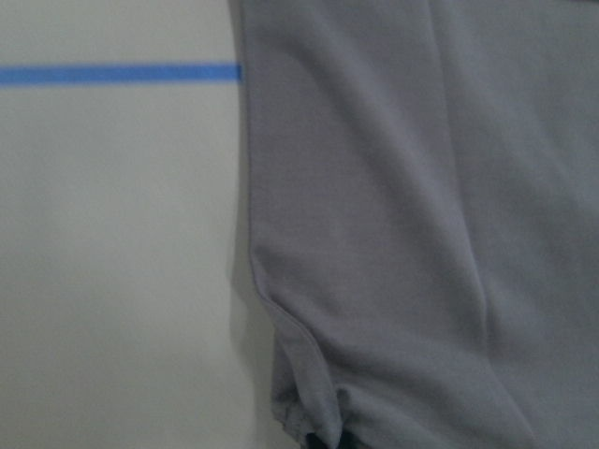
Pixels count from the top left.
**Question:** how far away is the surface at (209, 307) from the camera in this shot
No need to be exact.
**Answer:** roughly 0.19 meters

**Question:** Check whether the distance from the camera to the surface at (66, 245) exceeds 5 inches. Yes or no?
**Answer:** yes

